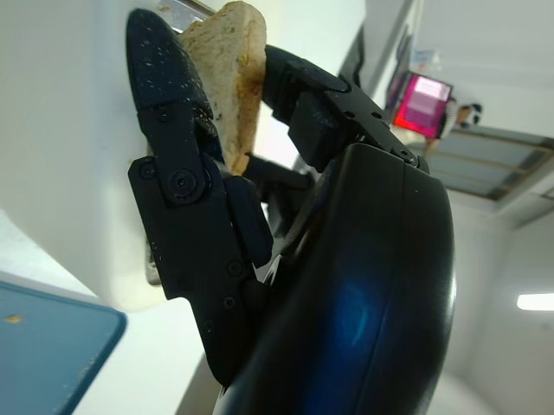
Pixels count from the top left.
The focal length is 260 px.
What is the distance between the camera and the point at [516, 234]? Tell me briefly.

Depth: 12.6 ft.

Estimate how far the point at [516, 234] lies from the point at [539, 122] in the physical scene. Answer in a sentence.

I get 6.6 ft.

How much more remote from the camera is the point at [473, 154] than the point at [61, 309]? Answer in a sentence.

The gap is 11.0 ft.

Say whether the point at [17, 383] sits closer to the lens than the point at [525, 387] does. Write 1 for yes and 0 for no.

1

